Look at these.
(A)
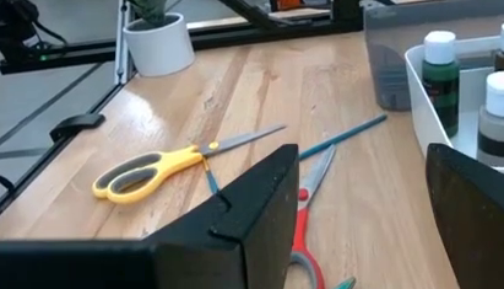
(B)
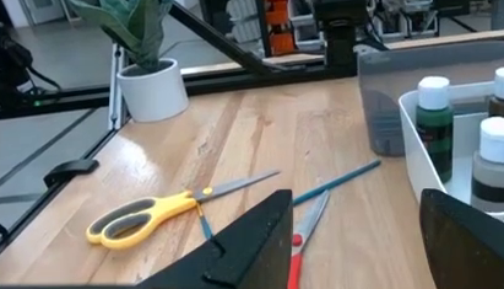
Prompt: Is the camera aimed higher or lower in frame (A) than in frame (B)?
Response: lower

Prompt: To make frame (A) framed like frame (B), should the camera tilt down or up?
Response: up

